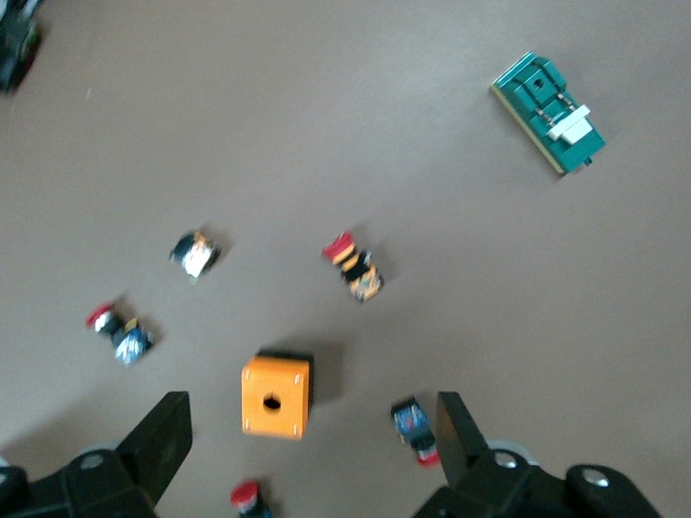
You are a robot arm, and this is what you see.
1. Give the depth of point (10, 232) relative to the camera.
~54.2 cm
2. depth from camera for point (260, 186)
~48.9 cm
3. Not the pixel distance, the real one: how far is point (71, 106) from point (10, 232)?
~19.0 cm
